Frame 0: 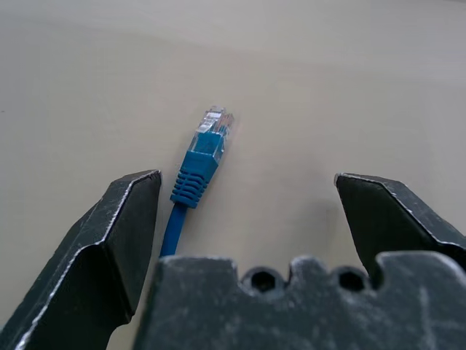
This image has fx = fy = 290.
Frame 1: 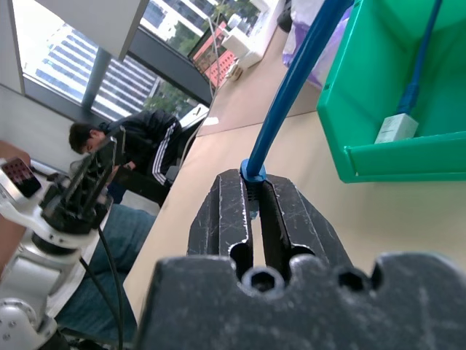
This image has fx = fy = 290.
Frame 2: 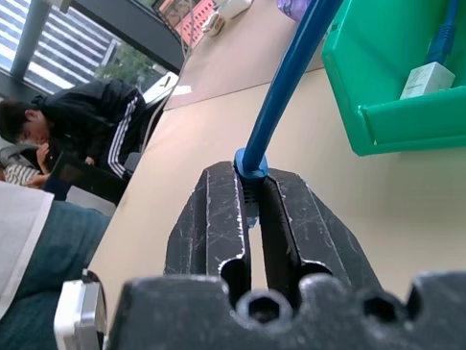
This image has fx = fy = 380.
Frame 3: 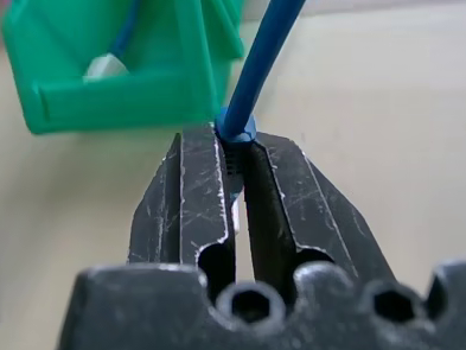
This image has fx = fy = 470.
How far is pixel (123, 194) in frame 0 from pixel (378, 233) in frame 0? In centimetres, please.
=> 6.7
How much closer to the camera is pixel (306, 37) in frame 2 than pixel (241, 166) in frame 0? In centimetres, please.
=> 4.3
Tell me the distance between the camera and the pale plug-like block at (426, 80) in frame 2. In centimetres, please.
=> 21.6
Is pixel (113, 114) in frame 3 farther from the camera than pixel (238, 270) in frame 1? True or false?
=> true
